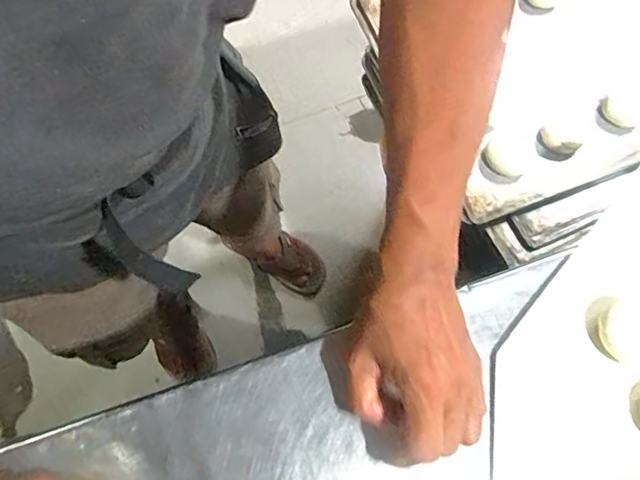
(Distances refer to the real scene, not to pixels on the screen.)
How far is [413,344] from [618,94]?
47.4cm

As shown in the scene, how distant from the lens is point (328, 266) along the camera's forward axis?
1.218m

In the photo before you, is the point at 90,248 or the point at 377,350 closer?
the point at 377,350

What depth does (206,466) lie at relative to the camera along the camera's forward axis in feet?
1.189

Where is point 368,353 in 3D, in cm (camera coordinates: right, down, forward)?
(3.2, 7.4, 34.3)

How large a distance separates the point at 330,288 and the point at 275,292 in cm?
12.4

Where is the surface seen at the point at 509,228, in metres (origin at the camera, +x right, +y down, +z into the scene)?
(0.209, -0.013, 0.566)

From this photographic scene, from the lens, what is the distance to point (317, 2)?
5.090ft

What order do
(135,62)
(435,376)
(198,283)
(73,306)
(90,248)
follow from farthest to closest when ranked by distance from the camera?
(198,283) → (73,306) → (90,248) → (435,376) → (135,62)

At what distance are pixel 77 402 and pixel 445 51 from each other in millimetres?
1093

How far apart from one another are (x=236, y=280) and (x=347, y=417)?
0.840 m

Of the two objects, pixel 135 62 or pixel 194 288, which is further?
pixel 194 288

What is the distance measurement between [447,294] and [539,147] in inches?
12.68

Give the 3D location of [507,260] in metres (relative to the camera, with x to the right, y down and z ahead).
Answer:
(0.202, 0.023, 0.557)

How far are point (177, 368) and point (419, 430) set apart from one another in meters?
0.896

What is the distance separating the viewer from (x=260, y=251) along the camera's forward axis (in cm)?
120.7

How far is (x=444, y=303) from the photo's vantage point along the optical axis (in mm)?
348

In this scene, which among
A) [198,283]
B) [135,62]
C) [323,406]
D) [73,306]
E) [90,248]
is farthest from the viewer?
[198,283]

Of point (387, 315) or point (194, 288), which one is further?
point (194, 288)

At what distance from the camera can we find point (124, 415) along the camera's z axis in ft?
1.212

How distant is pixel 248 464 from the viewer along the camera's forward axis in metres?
0.362

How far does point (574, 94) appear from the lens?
62.0 centimetres

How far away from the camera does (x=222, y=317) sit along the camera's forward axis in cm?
117.6
